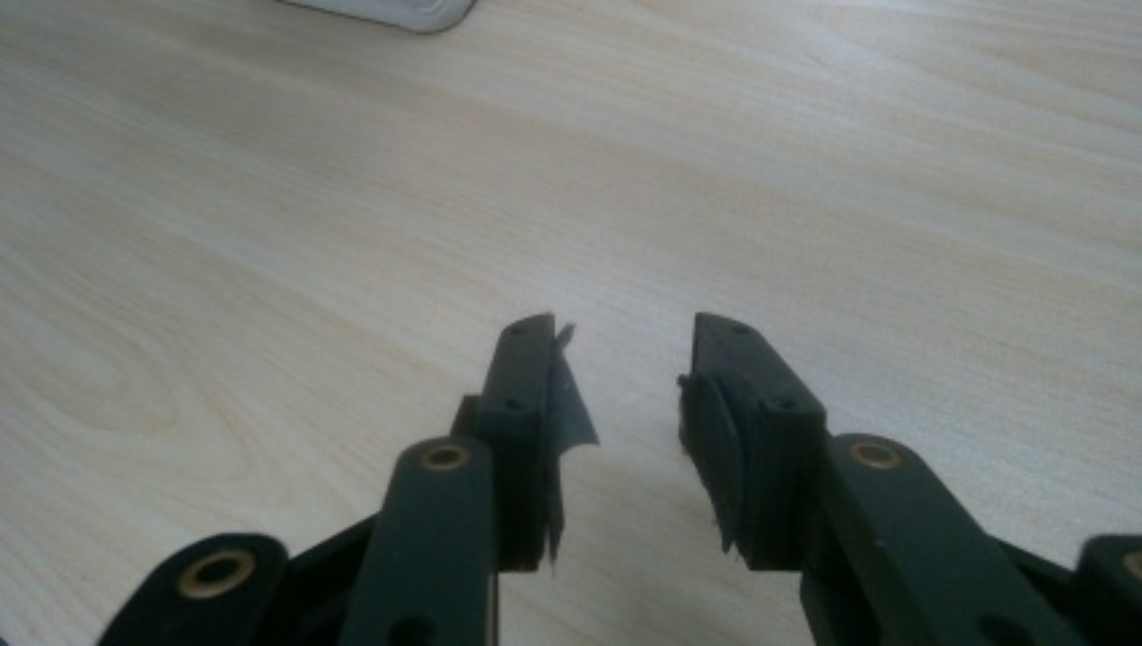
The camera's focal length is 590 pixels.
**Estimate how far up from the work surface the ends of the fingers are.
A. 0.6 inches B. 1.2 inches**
B

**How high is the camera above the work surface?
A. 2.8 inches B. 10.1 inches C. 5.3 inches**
C

